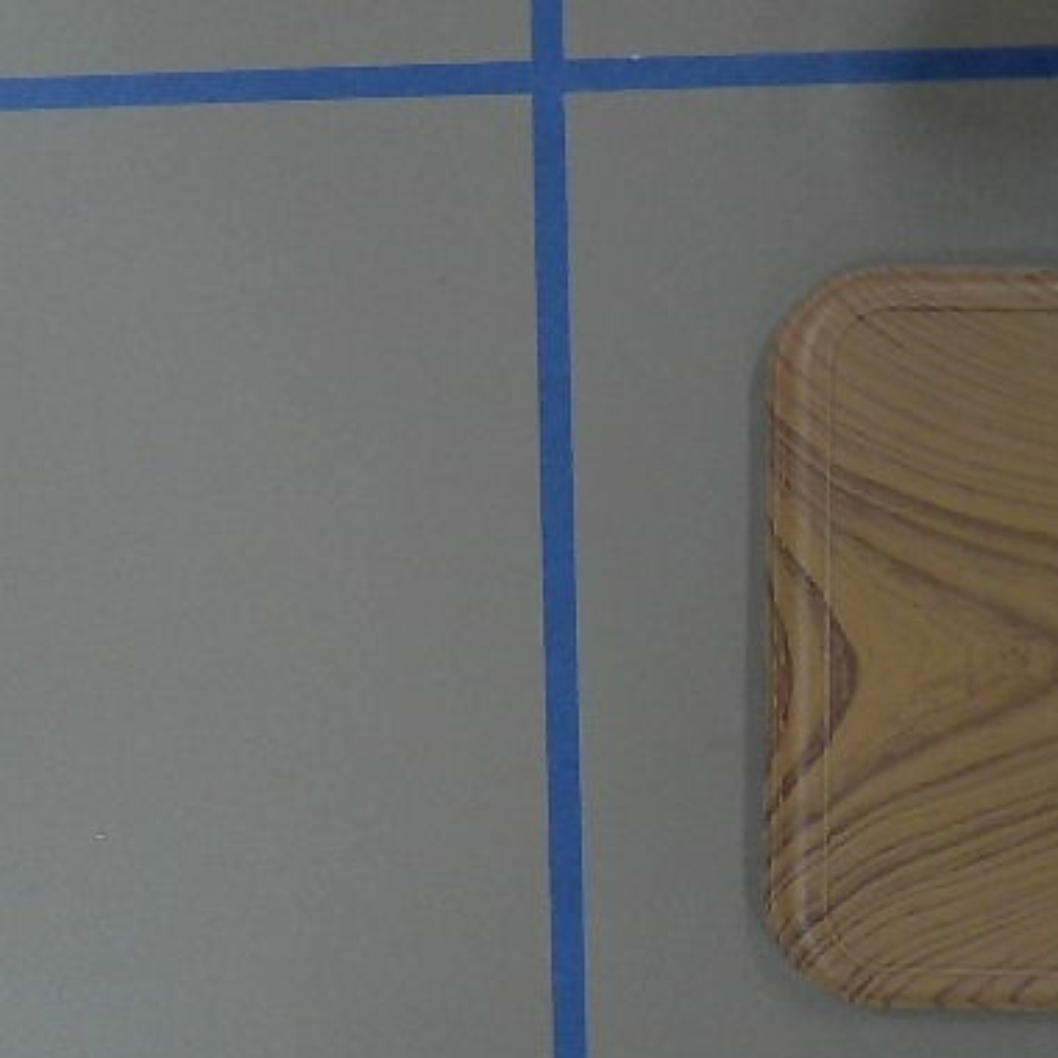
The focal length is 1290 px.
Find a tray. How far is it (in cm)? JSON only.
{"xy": [1028, 494], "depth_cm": 37.5}
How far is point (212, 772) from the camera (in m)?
0.400
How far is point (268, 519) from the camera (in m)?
0.399
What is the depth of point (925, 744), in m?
0.377
